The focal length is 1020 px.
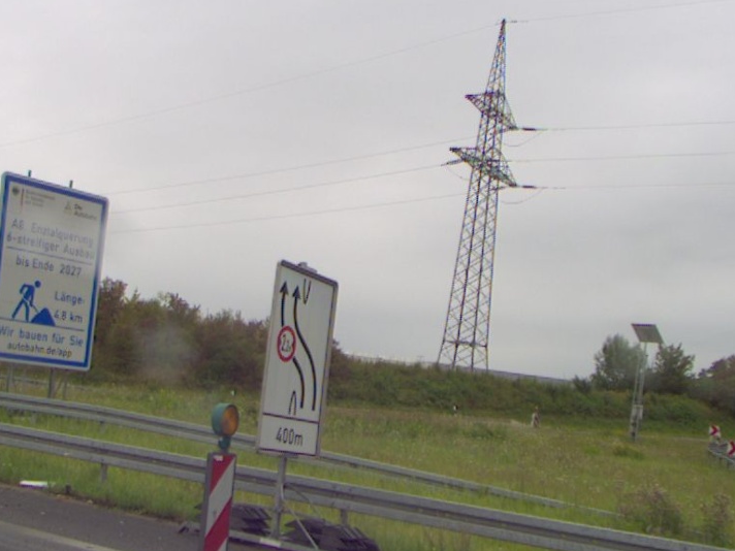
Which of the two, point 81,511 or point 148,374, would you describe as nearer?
point 81,511

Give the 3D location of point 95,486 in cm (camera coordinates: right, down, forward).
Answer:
(-378, 279, 1361)

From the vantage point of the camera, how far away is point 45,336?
938 inches

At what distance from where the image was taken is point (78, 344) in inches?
967

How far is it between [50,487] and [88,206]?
12.3 meters

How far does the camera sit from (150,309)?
65.4 m

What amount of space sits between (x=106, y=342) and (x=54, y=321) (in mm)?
38608

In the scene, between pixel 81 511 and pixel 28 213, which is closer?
pixel 81 511

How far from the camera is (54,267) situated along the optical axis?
2404 centimetres

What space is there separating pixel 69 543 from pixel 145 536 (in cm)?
135

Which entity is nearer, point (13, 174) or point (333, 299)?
point (333, 299)

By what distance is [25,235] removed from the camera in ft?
76.9

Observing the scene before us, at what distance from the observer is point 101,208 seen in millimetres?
25074

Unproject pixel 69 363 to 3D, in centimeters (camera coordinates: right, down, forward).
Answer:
(-733, 203, 2433)

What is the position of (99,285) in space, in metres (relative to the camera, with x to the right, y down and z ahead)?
(-6.71, 0.21, 25.02)

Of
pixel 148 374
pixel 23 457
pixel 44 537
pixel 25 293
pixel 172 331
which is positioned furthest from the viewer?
pixel 172 331

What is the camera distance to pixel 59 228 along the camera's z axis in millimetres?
24140

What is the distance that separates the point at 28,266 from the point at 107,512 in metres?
12.6

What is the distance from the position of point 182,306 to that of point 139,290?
9.87 feet

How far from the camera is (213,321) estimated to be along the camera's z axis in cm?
7033

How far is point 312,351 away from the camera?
44.9 feet

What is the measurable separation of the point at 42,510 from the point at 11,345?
40.9 ft

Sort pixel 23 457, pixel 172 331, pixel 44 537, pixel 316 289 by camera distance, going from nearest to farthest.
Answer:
pixel 44 537, pixel 316 289, pixel 23 457, pixel 172 331
